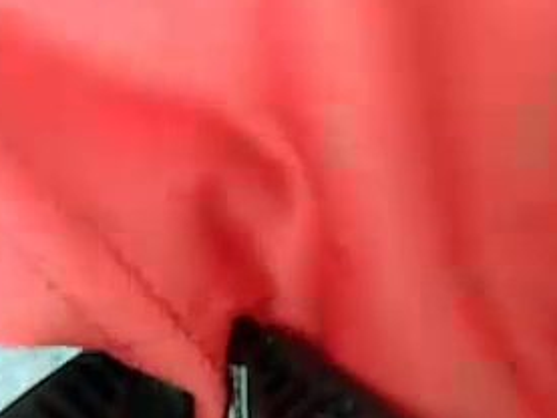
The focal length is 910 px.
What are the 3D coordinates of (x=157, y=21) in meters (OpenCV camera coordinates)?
(-0.017, -0.026, 0.124)

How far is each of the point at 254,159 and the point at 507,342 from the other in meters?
0.05

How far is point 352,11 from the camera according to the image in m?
0.12

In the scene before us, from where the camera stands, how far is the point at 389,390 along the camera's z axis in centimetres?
13.2

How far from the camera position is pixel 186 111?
0.419 feet

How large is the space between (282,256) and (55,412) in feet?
0.14

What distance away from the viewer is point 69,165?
126mm

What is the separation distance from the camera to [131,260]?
0.412 ft

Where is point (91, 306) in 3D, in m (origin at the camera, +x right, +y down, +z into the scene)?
(-0.026, 0.013, 0.124)

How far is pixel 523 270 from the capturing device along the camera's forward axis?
13.6cm

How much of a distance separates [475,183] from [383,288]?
0.066ft

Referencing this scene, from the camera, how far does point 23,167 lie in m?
0.12

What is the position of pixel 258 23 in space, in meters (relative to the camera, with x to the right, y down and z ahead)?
(-0.003, -0.026, 0.125)

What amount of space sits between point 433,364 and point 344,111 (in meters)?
0.04

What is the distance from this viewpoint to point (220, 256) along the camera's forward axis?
0.426ft

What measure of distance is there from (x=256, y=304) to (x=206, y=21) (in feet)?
0.13

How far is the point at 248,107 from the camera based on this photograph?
12.8 cm

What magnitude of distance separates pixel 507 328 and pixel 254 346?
40 mm
